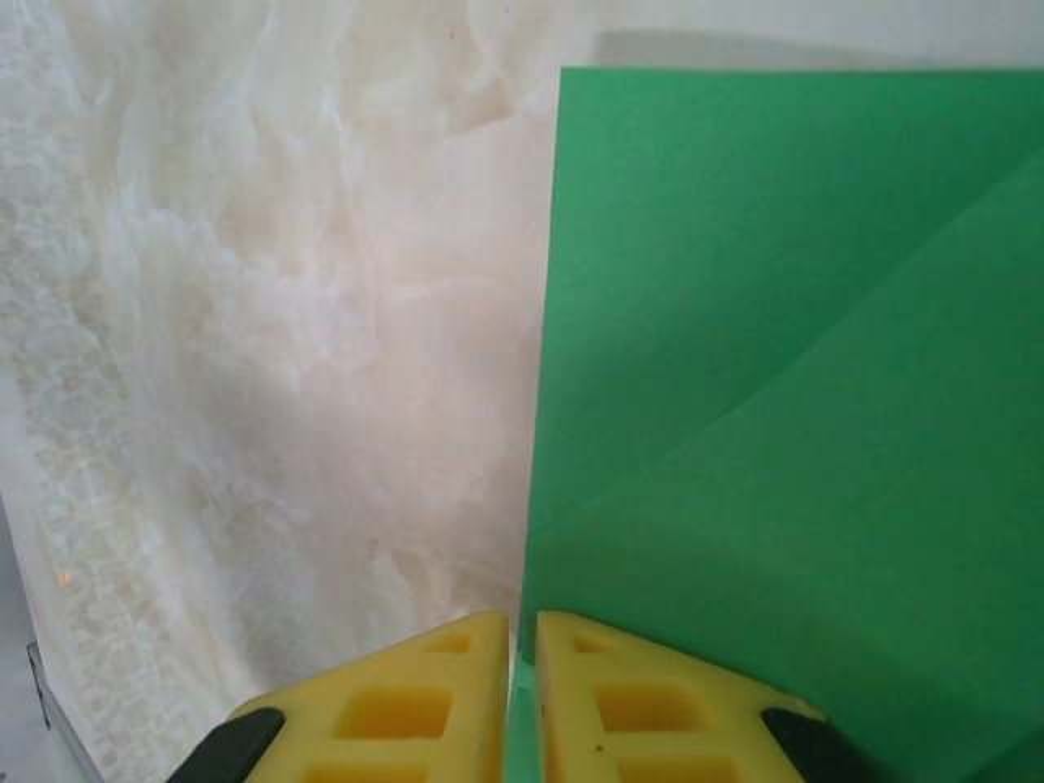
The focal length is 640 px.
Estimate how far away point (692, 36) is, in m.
0.063
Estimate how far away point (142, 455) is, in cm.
20.5
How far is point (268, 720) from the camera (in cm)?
6.1
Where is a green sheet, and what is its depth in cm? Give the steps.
Position in the image: (788, 460)
Opposite edges: (782, 687), (784, 75)
Size in the image = sqrt((784 - 782)^2 + (687 - 75)^2) = 612 px
Physical size ≈ 6.1 cm
Distance = focal length * physical size / size in the image = 640 * 6.1 / 612 = 6.4 cm
